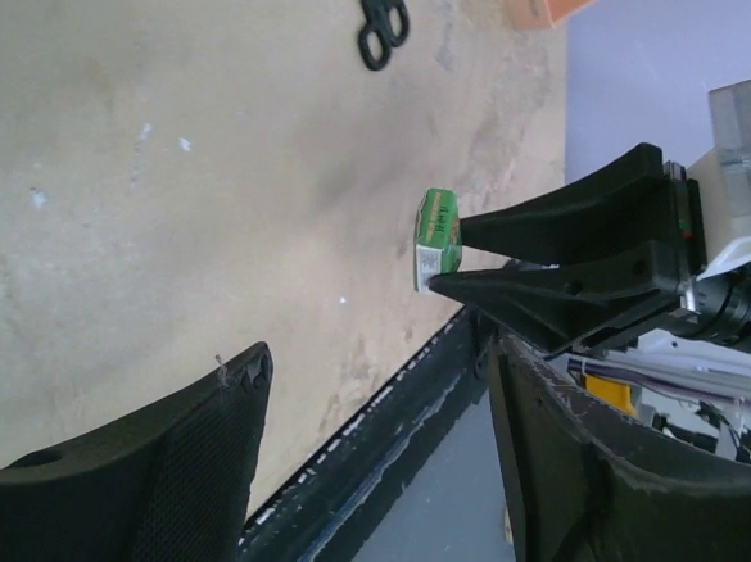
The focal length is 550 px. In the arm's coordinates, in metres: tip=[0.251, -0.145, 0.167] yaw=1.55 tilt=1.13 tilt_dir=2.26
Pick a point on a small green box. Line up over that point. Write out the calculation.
Small green box: pixel (439, 248)
Spot straight below the gripper: (74, 277)
Offset right in the image ≈ 0.120 m
Offset up in the image ≈ 0.004 m
Image right, in the arm's axes = (cos(yaw), sin(yaw)) = (cos(1.55), sin(1.55)) = (0.021, 1.000)
Image up, in the arm's axes = (-sin(yaw), cos(yaw)) = (-1.000, 0.021)
Move = offset right × image right + offset up × image up = 0.120 × (0.021, 1.000) + 0.004 × (-1.000, 0.021) = (-0.001, 0.120) m
New position = tip + move = (0.251, -0.145) + (-0.001, 0.120) = (0.250, -0.025) m
Length of the move = √((-0.001)² + 0.120²) = 0.120 m
Lined up before moving (within 0.02 m)? 0.120 ≥ 0.02, so no
